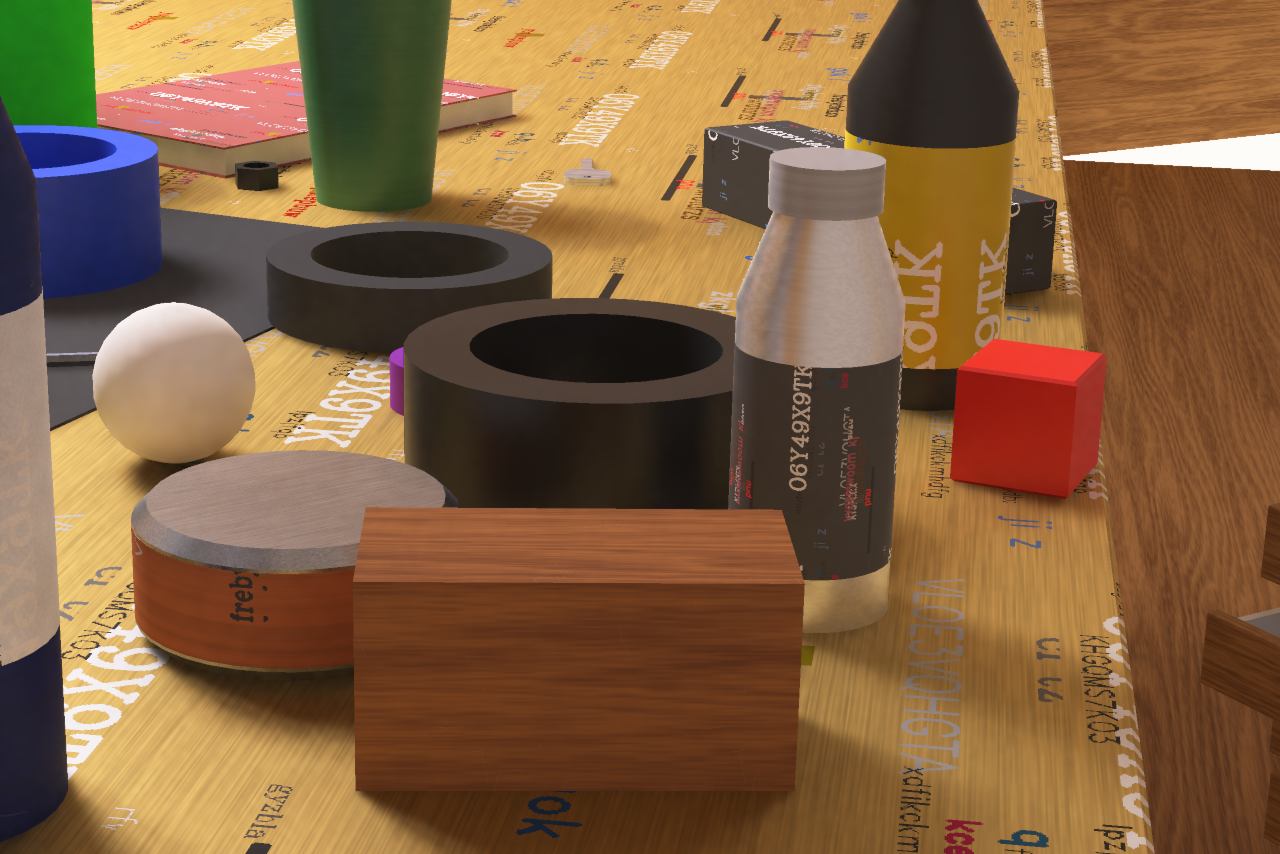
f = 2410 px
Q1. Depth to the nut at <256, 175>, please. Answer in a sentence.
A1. The depth of the nut at <256, 175> is 1136 mm.

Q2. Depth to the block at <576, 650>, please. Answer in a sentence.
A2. The depth of the block at <576, 650> is 534 mm.

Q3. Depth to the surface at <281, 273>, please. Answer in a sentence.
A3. The depth of the surface at <281, 273> is 893 mm.

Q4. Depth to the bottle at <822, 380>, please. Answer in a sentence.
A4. The depth of the bottle at <822, 380> is 615 mm.

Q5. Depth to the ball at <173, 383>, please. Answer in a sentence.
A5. The depth of the ball at <173, 383> is 728 mm.

